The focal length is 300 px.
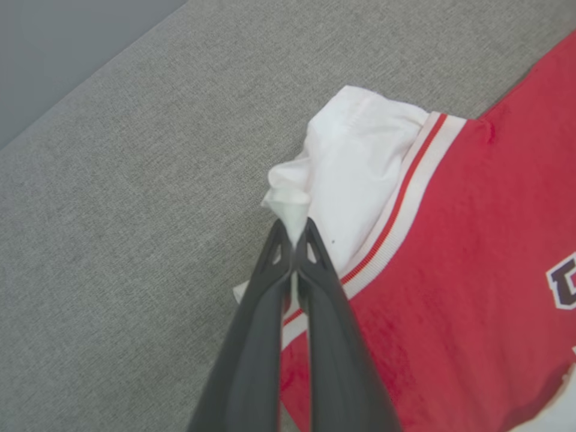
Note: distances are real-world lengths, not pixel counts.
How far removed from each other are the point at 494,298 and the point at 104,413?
0.211 m

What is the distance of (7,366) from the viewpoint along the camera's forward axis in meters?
0.159

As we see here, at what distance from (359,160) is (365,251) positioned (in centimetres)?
4.6

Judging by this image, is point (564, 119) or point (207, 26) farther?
point (207, 26)

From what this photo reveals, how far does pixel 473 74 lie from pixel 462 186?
0.071 metres

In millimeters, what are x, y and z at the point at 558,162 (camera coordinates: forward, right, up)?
(158, 150, 30)

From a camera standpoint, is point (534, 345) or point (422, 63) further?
point (422, 63)

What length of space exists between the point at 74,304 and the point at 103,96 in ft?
0.444

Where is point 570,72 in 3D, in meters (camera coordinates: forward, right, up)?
(0.165, 0.168, 0.085)

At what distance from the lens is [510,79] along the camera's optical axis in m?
0.168

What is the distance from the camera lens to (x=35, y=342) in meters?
0.159

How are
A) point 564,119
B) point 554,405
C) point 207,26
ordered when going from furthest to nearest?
point 207,26
point 564,119
point 554,405

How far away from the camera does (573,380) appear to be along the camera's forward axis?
0.449ft

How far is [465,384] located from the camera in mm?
145

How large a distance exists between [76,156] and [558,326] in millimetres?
291

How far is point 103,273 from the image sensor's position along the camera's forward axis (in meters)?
0.162

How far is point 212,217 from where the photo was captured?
0.535ft

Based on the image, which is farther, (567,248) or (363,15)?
(363,15)

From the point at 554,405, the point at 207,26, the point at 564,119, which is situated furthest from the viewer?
the point at 207,26

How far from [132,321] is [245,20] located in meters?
0.200

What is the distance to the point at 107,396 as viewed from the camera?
0.501 feet

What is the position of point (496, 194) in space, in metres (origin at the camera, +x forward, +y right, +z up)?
(0.157, 0.112, 0.012)

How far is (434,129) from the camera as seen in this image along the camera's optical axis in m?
0.153
